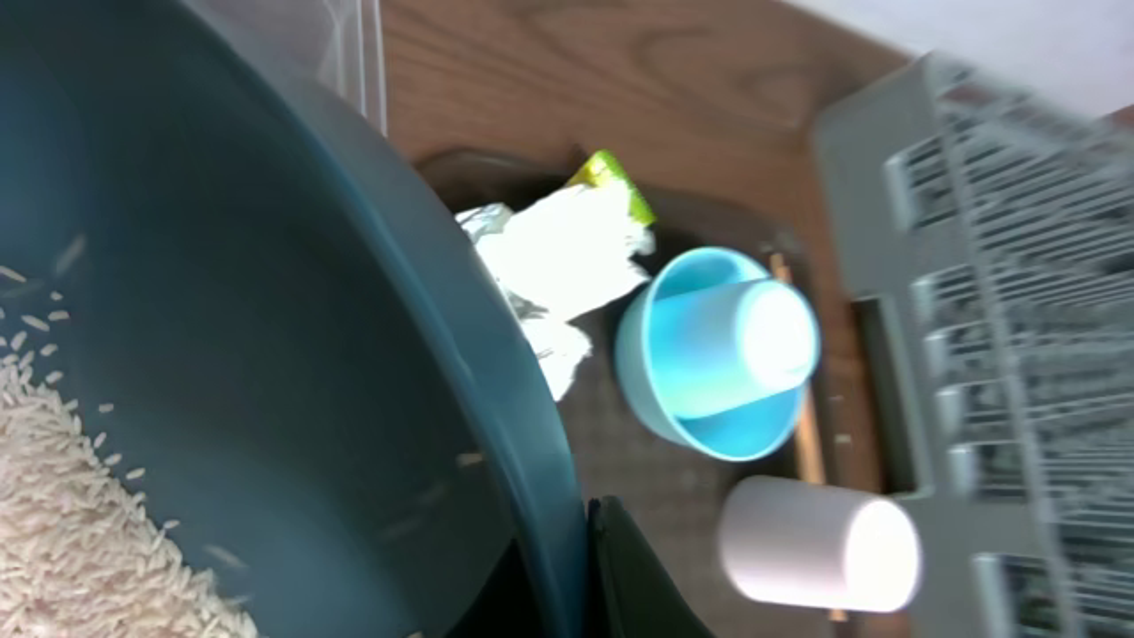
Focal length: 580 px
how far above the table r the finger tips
0.191 m.
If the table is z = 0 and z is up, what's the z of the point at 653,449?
0.000 m.
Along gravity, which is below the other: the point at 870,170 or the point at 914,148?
The point at 870,170.
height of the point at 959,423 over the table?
0.061 m.
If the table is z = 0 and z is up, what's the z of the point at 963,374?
0.070 m.
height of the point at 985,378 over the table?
0.083 m.
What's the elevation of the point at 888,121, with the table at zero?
0.056 m.
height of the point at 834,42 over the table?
0.000 m.
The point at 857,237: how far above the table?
0.017 m.
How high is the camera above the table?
0.279 m.
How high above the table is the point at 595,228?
0.055 m.
